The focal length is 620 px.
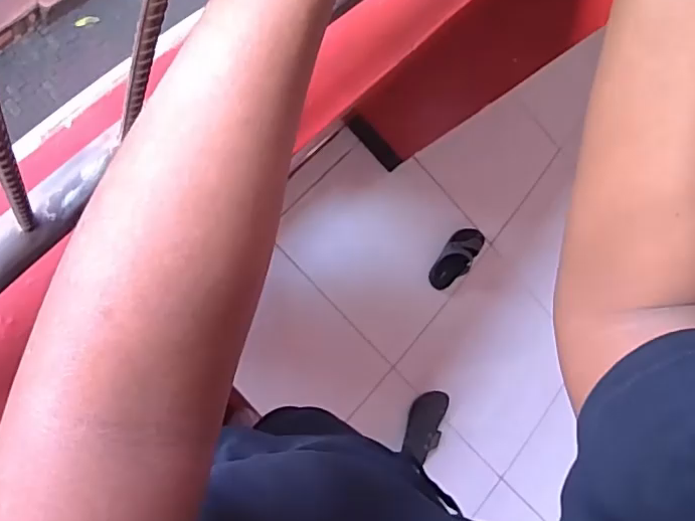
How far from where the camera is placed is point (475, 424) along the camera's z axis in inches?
78.17

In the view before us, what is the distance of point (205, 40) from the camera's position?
0.784 feet

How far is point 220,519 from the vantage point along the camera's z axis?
34.7cm

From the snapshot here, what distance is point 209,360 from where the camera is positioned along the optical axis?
0.23 meters

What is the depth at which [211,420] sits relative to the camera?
9.37 inches

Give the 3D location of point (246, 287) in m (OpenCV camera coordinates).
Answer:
(-0.040, 0.011, 0.243)

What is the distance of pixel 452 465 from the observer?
192.5 cm

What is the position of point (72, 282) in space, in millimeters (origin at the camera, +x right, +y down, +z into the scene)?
(-100, 10, 211)

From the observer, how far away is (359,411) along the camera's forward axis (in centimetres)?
183.8

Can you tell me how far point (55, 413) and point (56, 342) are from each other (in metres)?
0.03

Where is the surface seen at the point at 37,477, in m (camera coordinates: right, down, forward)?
(-0.105, 0.078, 0.186)

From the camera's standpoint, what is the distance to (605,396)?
28.1cm

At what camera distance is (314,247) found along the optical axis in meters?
1.98
